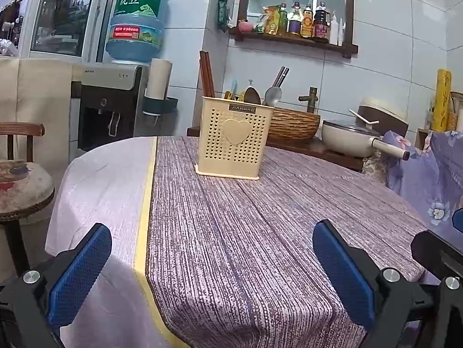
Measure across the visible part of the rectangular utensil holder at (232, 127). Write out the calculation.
Real span ≈ 13.1 cm
Edges: (200, 135), (265, 143)
Span in pixels = √((265 - 200)² + (143 - 135)²) = 65 px
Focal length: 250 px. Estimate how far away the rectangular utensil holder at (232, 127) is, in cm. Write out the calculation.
Distance from the camera = focal length · real span / span in pixels = 250 · 13.1 / 65 = 50.4 cm
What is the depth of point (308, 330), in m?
0.17
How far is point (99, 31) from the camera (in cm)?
107.8
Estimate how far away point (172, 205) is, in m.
0.35
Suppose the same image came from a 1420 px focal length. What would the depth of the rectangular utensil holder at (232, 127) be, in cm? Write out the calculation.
Distance from the camera = focal length · real span / span in pixels = 1420 · 13.1 / 65 = 286.2 cm
